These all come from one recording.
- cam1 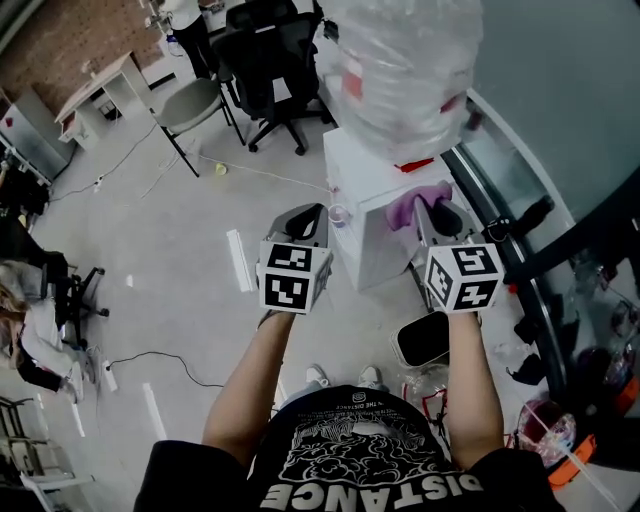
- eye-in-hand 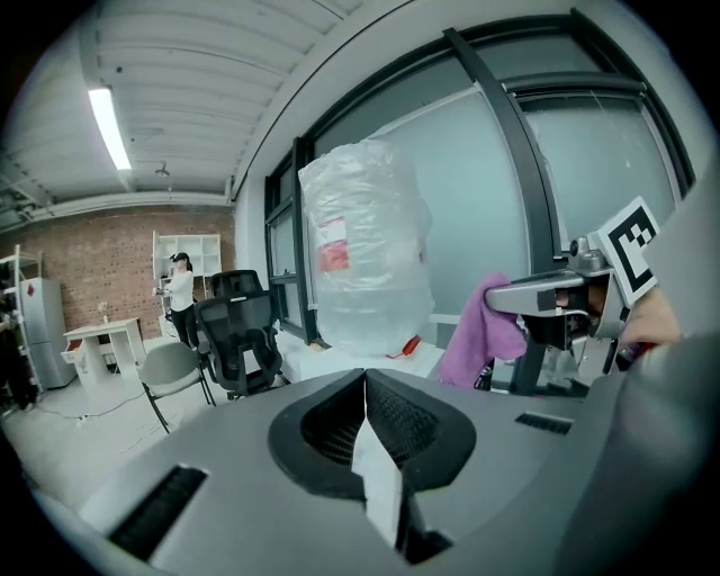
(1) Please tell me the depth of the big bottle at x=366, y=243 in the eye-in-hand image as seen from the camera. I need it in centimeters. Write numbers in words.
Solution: twenty-eight centimetres
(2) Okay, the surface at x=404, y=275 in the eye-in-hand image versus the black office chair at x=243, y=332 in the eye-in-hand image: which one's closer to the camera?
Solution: the surface at x=404, y=275 in the eye-in-hand image
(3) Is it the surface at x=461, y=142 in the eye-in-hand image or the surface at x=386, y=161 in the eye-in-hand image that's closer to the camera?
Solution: the surface at x=386, y=161 in the eye-in-hand image
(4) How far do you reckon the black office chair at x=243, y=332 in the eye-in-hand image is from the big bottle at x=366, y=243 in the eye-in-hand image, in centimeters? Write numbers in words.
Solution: one hundred nine centimetres
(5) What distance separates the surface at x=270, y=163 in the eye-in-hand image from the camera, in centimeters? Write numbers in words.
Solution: one hundred seventy-six centimetres
